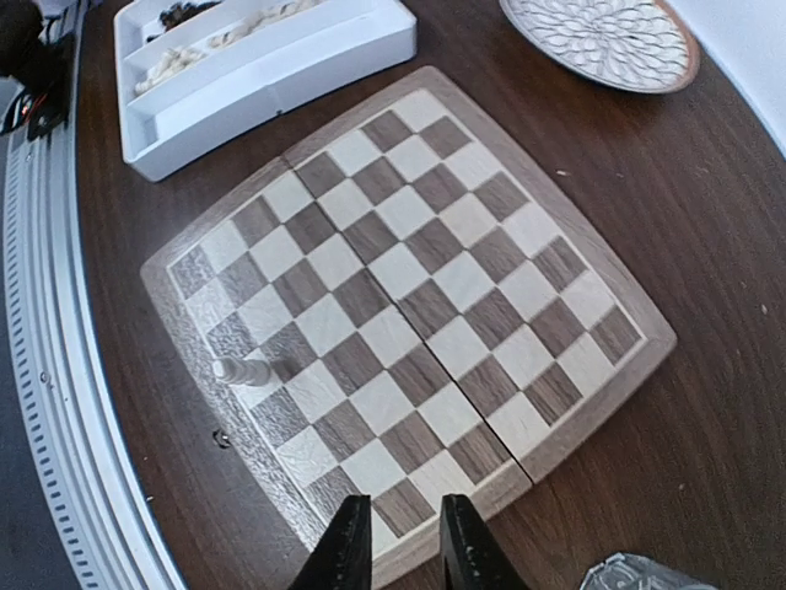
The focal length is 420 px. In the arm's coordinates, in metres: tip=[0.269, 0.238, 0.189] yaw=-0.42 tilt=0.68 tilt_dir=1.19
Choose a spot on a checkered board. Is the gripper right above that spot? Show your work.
Checkered board: pixel (440, 331)
Going straight down, the gripper lands at: (414, 449)
Gap right in the image ≈ 0.018 m
Gap up in the image ≈ 0.073 m
Image right, in the arm's axes = (cos(yaw), sin(yaw)) = (cos(-0.42), sin(-0.42)) = (0.913, -0.408)
Image up, in the arm's axes = (-sin(yaw), cos(yaw)) = (0.408, 0.913)
Move = gap right × image right + gap up × image up = 0.018 × (0.913, -0.408) + 0.073 × (0.408, 0.913) = (0.046, 0.059) m
Target = tip + move = (0.269, 0.238) + (0.046, 0.059) = (0.315, 0.297) m
Length of the move = √(0.046² + 0.059²) = 0.075 m
Lined up (within 0.02 m)? 0.075 ≥ 0.02, so no
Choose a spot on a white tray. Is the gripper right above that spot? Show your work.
White tray: pixel (315, 39)
Going straight down, the gripper lands at: (414, 449)
Gap right in the image ≈ -0.087 m
Gap up in the image ≈ 0.356 m
Image right, in the arm's axes = (cos(yaw), sin(yaw)) = (cos(-0.42), sin(-0.42)) = (0.913, -0.408)
Image up, in the arm's axes = (-sin(yaw), cos(yaw)) = (0.408, 0.913)
Move = gap right × image right + gap up × image up = -0.087 × (0.913, -0.408) + 0.356 × (0.408, 0.913) = (0.066, 0.361) m
Target = tip + move = (0.269, 0.238) + (0.066, 0.361) = (0.335, 0.599) m
Length of the move = √(0.066² + 0.361²) = 0.367 m
Lined up (within 0.02 m)? 0.367 ≥ 0.02, so no
